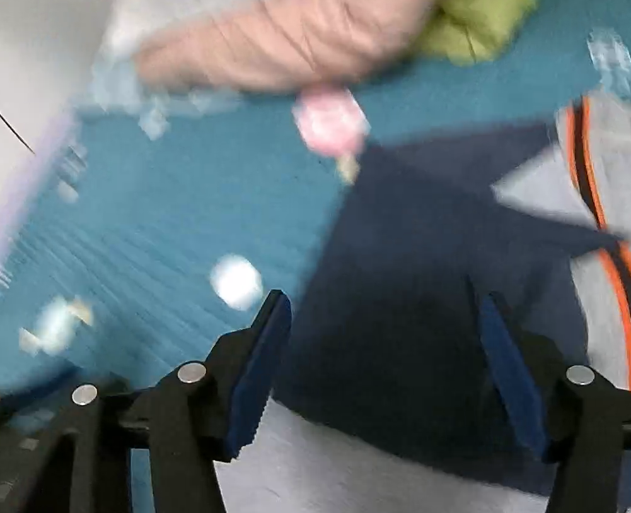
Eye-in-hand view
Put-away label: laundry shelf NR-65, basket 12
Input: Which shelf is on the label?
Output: The label says laundry shelf NR-65.
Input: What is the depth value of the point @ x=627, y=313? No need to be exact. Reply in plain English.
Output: 0.17 meters or so.
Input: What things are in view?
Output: A black two-fingered gripper, a blue patterned cloth, a navy and grey fabric item with orange and black stripes, and peach and green fabric on a pale surface.
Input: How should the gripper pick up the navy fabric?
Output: Pinch a raised fold of it gently and lift slowly so that it doesn't drag the cloth beneath.
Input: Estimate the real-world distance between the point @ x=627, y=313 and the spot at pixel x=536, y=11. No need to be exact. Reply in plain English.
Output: ~0.35 meters
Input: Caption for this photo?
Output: Gripper reaching over assorted fabrics
